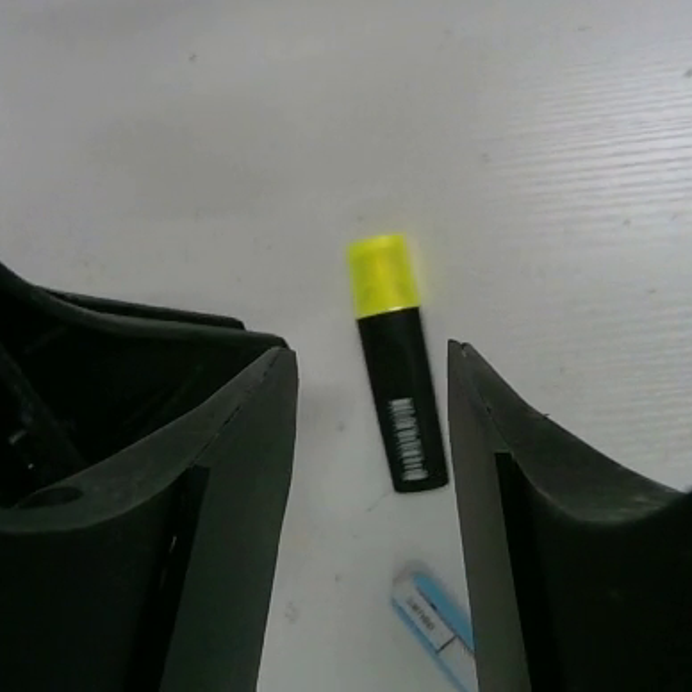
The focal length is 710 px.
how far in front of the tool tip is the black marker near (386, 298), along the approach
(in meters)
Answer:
0.095 metres
